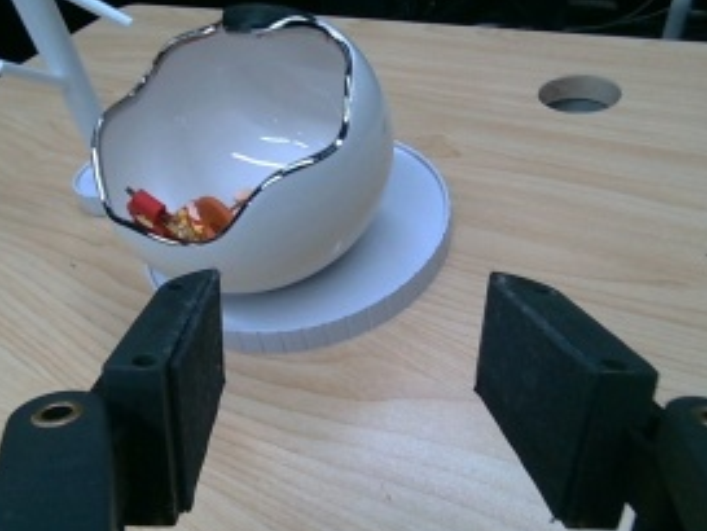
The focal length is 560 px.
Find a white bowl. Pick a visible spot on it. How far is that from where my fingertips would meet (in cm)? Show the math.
Where the fingertips would meet: at (351, 338), depth ≈ 11.2 cm
White bowl: at (252, 115), depth ≈ 29.5 cm
Forward = object depth - fingertip depth = 29.5 - 11.2 = 18.3 cm
Right of the fingertips ≈ -3.7 cm
Down from the fingertips ≈ -10.4 cm
Distance = sqrt(forward^2 + right^2 + down^2) = sqrt(18.3^2 + (-3.7)^2 + (-10.4)^2) = 21.4 cm
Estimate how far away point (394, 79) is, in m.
0.421
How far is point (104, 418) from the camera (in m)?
0.070
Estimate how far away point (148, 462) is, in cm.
7.8
